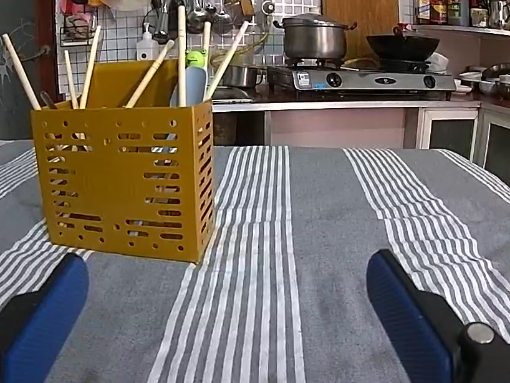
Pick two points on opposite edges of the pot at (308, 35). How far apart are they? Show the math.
Physical size ≈ 16.2 cm
Edges: (313, 59), (315, 14)
Apparent size = √((315 - 313)² + (59 - 14)²) = 45 px
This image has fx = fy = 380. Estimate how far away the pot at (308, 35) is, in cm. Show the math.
Distance = focal length · physical size / apparent size = 380 · 16.2 / 45 = 136.8 cm
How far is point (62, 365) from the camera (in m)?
0.186
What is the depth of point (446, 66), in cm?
166.7
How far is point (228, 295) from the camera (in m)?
0.262
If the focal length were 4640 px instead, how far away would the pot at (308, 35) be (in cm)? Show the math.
Distance = focal length · physical size / apparent size = 4640 · 16.2 / 45 = 1670.4 cm
